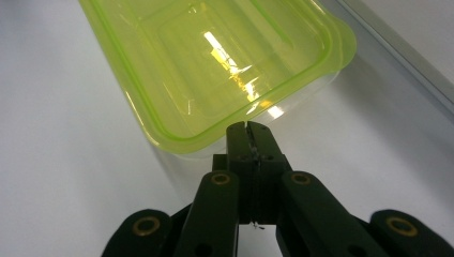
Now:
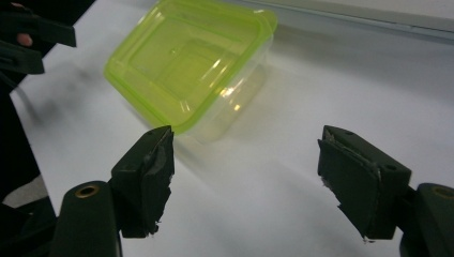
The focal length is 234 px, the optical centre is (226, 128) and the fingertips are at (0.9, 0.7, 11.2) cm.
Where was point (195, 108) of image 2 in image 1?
[209, 121]
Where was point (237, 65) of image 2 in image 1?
[286, 86]
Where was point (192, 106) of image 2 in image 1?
[204, 113]
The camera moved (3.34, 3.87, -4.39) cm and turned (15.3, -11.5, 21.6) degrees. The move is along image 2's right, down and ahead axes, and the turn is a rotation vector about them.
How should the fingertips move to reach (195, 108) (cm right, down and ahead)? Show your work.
Match in image 1: (209, 121)
Lens distortion: small
Without the rotation = (209, 121) rotated by (-15.3, 11.5, -21.6) degrees = (266, 181)
Shift in y = 181 - 108 = 73 px
Pixels from centre = 181 - 128 = 53 px
Depth = (focal length × move down - pixels from centre × move ahead) / shift = (234 × 3.87 - 53 × (-4.39)) / 73 = (905.58 - (-232.67)) / 73 = 1138.25 / 73 = 15.6 cm
Right of the camera = (x - centre x) × depth / focal length = (195 - 226) × 15.6 / 234 = -2.1 cm
Down from the camera = (y - centre y) × depth / focal length = (108 - 128) × 15.6 / 234 = -1.3 cm
From the fingertips = (right, down, depth) - fingertips = (-2.1, -1.3, 15.6) - (0.9, 0.7, 11.2) = (-3.0, -2.0, 4.4) cm
Would closing now pinch that exact spot? no
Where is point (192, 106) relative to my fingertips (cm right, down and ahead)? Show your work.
Match in image 1: (204, 113)
Lens distortion: small
Without the rotation = (204, 113) rotated by (-15.3, 11.5, -21.6) degrees = (258, 175)
Shift in y = 175 - 106 = 69 px
Pixels from centre = 175 - 128 = 47 px
Depth = (focal length × move down - pixels from centre × move ahead) / shift = (234 × 3.87 - 47 × (-4.39)) / 69 = (905.58 - (-206.33)) / 69 = 1111.91 / 69 = 16.1 cm
Right of the camera = (x - centre x) × depth / focal length = (192 - 226) × 16.1 / 234 = -2.3 cm
Down from the camera = (y - centre y) × depth / focal length = (106 - 128) × 16.1 / 234 = -1.5 cm
From the fingertips = (right, down, depth) - fingertips = (-2.3, -1.5, 16.1) - (0.9, 0.7, 11.2) = (-3.2, -2.2, 4.9) cm
Would closing now pinch that exact spot? no
